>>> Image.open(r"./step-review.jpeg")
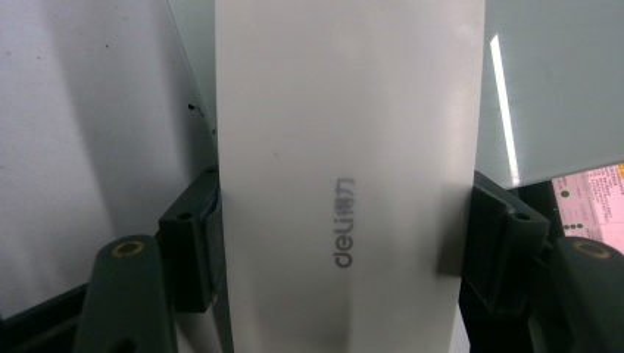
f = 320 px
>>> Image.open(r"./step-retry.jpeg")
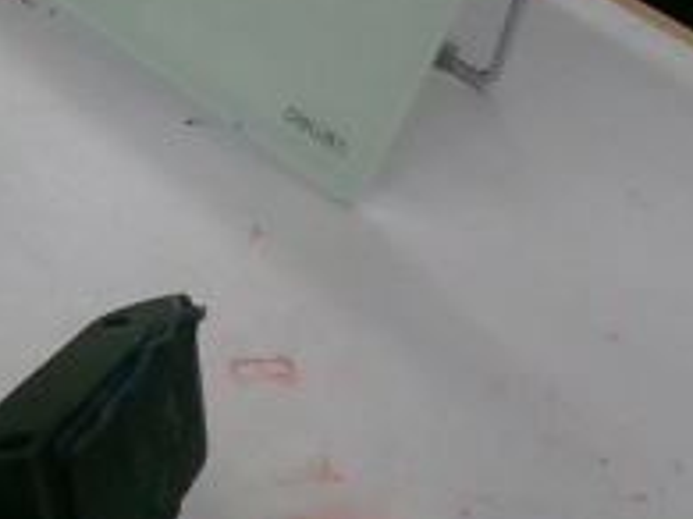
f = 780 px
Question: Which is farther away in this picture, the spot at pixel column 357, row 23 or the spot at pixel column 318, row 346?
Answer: The spot at pixel column 357, row 23.

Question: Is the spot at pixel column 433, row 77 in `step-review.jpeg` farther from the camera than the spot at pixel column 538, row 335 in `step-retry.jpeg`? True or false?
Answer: False.

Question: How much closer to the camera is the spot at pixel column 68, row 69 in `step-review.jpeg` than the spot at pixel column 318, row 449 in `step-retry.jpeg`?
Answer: 7.9 cm.

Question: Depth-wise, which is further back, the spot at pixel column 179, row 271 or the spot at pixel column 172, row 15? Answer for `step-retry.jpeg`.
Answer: The spot at pixel column 172, row 15.

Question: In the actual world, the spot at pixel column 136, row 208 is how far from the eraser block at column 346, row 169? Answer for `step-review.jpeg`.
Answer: 5.9 cm.

